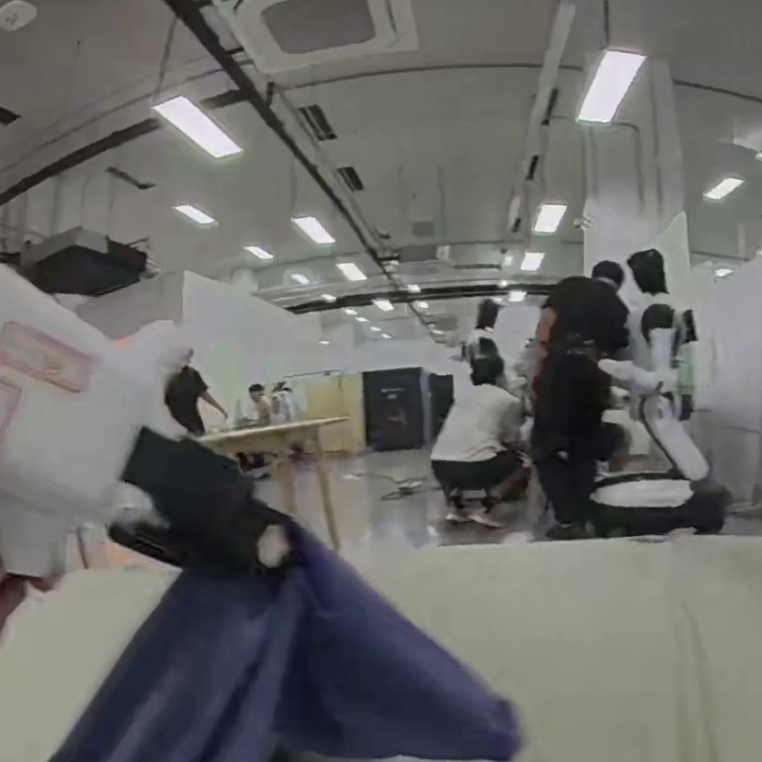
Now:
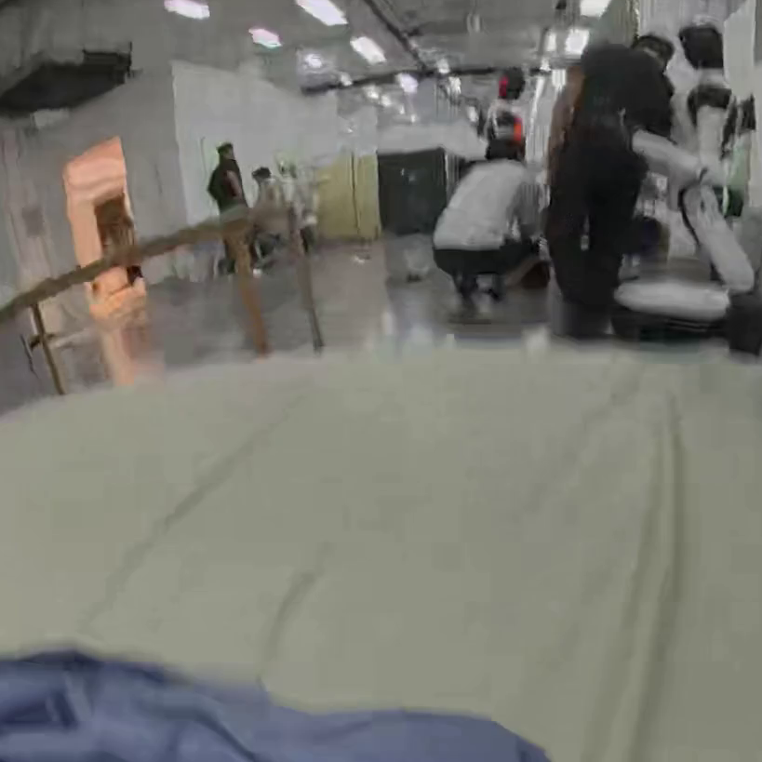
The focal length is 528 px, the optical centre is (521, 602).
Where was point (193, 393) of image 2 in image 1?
hidden
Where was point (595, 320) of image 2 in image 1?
[577, 522]
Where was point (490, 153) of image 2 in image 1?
[476, 378]
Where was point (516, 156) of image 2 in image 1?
[497, 380]
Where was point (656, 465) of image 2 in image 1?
[667, 606]
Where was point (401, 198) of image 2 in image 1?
[383, 415]
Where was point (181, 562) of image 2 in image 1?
hidden
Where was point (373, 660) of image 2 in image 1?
[527, 713]
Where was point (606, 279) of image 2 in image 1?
[584, 484]
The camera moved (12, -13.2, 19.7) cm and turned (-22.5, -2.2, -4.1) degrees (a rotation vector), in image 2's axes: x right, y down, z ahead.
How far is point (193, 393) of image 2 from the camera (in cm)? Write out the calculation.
In image 1: hidden, so can't triangulate
Depth by eye ~ 72.2 cm
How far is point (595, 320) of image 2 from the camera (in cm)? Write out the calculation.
In image 1: (577, 522)
Lens distortion: too large to triangulate
Depth by eye ~ 216.9 cm
